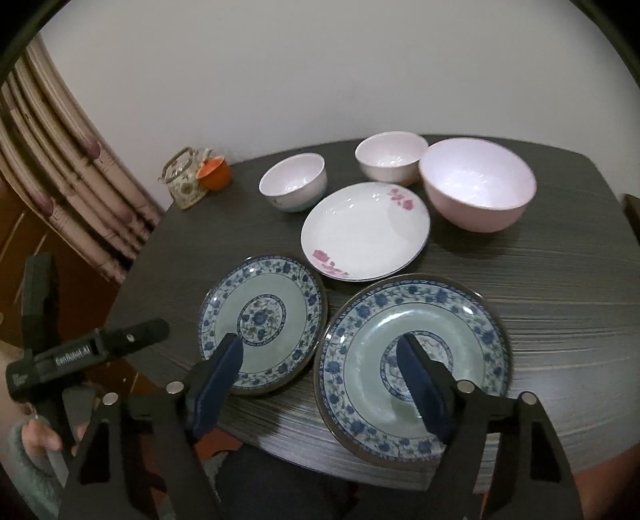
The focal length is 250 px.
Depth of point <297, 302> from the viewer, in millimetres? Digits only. 288
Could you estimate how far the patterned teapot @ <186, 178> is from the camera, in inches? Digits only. 20.1
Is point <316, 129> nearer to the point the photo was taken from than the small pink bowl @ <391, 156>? No.
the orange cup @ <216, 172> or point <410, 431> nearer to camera point <410, 431>
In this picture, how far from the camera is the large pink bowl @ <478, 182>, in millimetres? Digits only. 267
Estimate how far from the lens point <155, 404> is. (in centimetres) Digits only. 6.2
